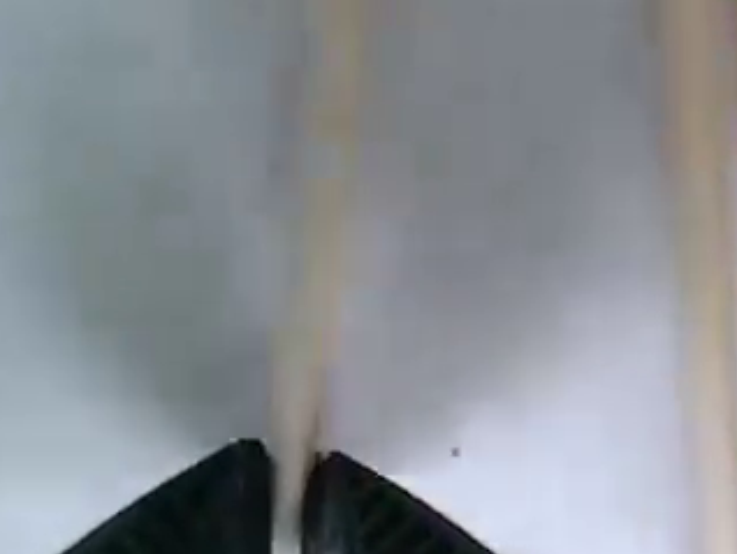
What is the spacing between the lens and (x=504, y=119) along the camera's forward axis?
0.125 meters

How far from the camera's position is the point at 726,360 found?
13.6cm

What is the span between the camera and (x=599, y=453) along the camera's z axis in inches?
5.50

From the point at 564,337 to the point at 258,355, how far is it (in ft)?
0.129

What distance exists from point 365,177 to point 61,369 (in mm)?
46

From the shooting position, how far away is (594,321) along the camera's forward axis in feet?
0.440

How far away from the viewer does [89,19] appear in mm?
117

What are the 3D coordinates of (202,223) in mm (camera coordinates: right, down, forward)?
(-20, -7, 127)

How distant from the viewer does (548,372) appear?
0.445 ft

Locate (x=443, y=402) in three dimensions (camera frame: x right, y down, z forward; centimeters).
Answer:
(1.0, 1.6, 13.6)

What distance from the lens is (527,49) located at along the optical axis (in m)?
0.122

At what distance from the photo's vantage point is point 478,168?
127 millimetres

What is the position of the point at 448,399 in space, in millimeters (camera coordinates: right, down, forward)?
(10, 16, 136)

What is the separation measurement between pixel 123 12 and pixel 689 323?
0.259 feet

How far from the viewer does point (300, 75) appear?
12.2 centimetres

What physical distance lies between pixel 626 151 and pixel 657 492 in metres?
0.047
